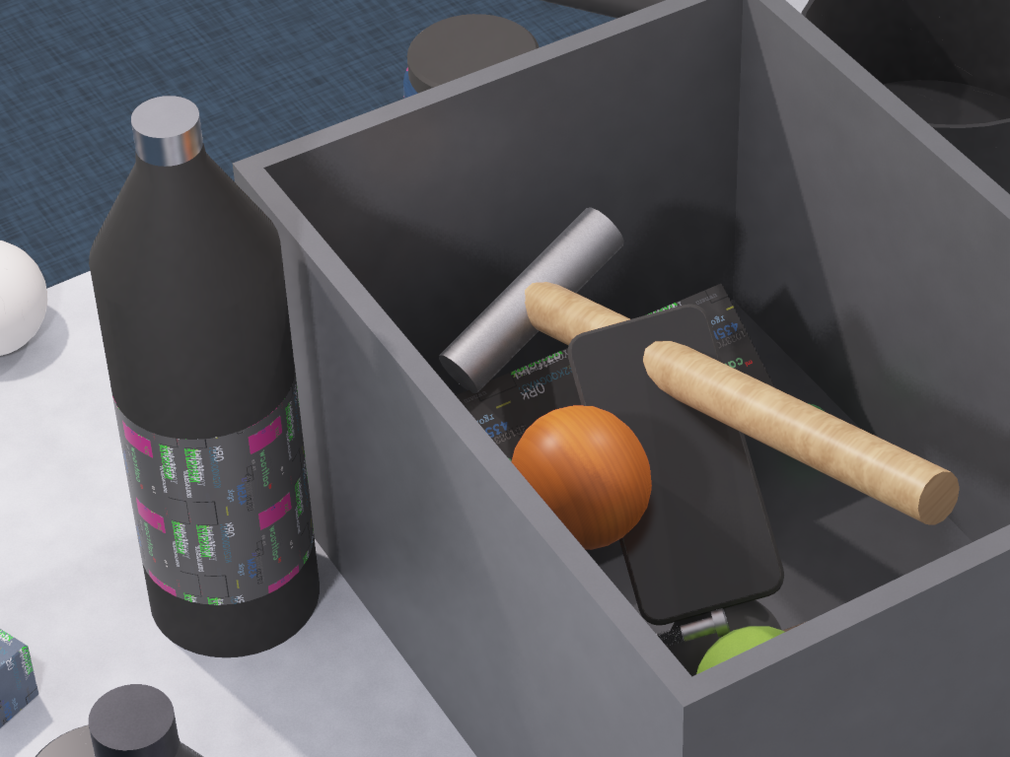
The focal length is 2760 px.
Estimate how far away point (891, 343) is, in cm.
142.8
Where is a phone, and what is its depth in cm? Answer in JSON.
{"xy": [692, 471], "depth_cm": 130.1}
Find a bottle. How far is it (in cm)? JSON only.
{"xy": [205, 394], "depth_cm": 126.7}
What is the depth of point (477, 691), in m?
1.300
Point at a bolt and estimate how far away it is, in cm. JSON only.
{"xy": [698, 629], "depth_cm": 126.0}
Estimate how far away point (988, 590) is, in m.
1.142
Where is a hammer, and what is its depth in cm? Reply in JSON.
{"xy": [689, 377], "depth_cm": 129.0}
